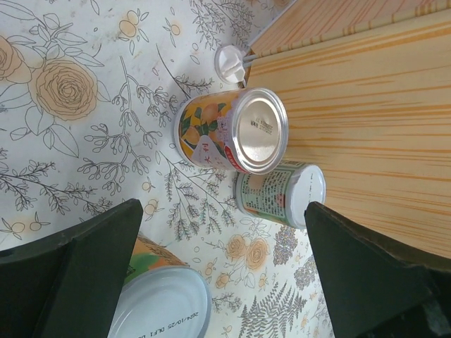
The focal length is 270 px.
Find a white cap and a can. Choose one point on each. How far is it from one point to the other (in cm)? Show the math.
White cap: pixel (229, 55), depth ≈ 25.6 cm
Can: pixel (234, 129), depth ≈ 18.7 cm
Gap across the image ≈ 8.1 cm
Depth gap = 25.6 - 18.7 = 6.9 cm
Total distance = sqrt(gap across the image^2 + depth gap^2) = sqrt(8.1^2 + 6.9^2) = 10.6 cm
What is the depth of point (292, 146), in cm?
30.6
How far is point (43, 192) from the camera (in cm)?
17.6
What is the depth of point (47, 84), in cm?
17.1
